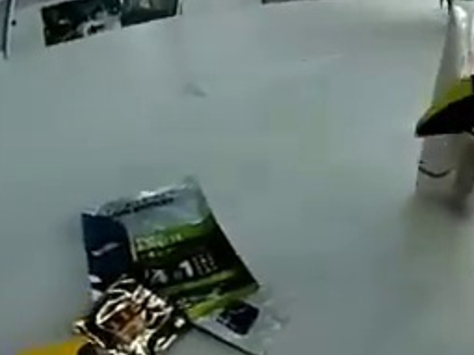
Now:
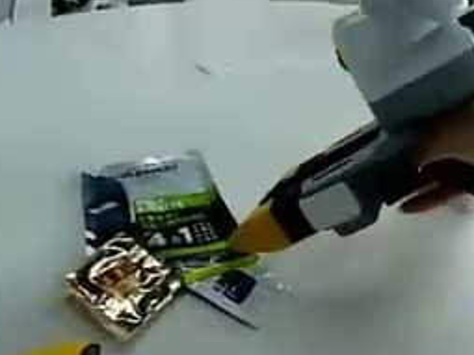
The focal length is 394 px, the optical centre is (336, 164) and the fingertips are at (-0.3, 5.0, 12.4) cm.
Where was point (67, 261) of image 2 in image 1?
[75, 308]
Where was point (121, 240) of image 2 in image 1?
[124, 282]
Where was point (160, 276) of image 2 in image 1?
[165, 314]
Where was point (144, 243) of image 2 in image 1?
[147, 282]
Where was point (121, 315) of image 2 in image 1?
out of view
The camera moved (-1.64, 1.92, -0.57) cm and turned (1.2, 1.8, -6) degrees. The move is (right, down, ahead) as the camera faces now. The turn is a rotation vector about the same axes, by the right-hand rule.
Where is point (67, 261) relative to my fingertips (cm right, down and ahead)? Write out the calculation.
In image 1: (75, 308)
Lens distortion: too large to triangulate
Depth ≈ 22.2 cm
Right of the camera ≈ -18.8 cm
Down from the camera ≈ 6.8 cm
Offset = (right, down, depth) − fingertips = (-18.8, 6.8, 22.2) − (-0.3, 5.0, 12.4) = (-18.5, 1.8, 9.8) cm
Between the fingers? no
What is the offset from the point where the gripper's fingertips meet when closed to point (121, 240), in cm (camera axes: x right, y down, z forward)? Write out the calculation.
In image 1: (124, 282)
Lens distortion: too large to triangulate
Depth ≈ 24.0 cm
Right of the camera ≈ -14.9 cm
Down from the camera ≈ 5.3 cm
Offset = (right, down, depth) − fingertips = (-14.9, 5.3, 24.0) − (-0.3, 5.0, 12.4) = (-14.6, 0.3, 11.6) cm
Between the fingers? no
